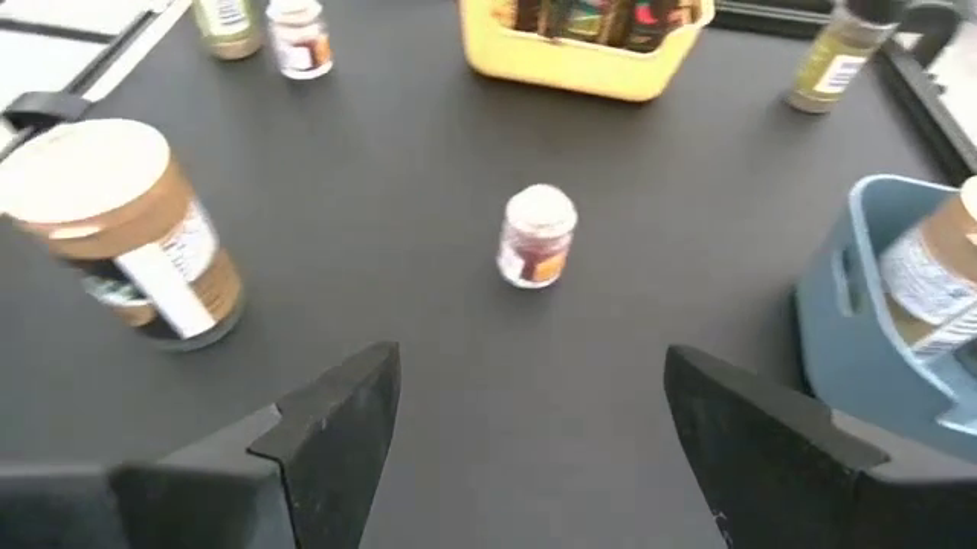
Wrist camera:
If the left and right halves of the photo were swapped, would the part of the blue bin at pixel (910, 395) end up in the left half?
Yes

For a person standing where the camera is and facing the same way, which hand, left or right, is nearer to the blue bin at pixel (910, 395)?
Right

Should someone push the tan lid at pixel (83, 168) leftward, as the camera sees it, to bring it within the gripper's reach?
No

